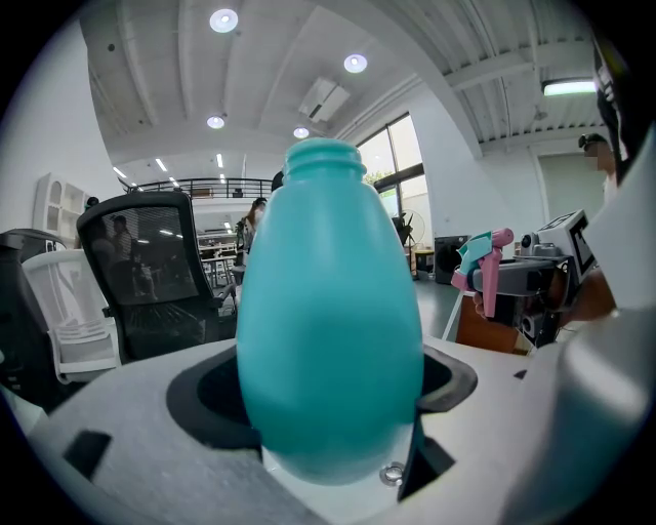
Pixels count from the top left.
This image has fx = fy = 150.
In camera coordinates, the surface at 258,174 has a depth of 189.2 inches.
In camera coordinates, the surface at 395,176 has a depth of 154.5 inches.
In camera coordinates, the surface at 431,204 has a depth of 117.1 inches.
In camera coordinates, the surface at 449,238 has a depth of 89.2 inches.
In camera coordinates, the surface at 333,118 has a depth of 162.0 inches.
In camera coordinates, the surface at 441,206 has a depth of 109.3 inches.
